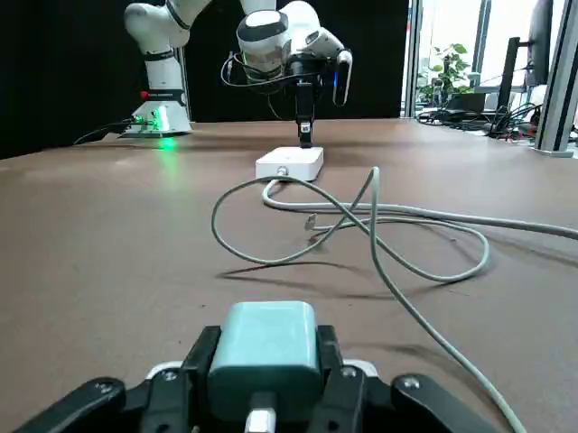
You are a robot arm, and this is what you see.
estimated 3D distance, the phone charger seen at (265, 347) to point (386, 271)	13.8 centimeters
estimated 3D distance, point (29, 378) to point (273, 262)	15.1 centimeters
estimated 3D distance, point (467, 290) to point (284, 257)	12.8 centimeters
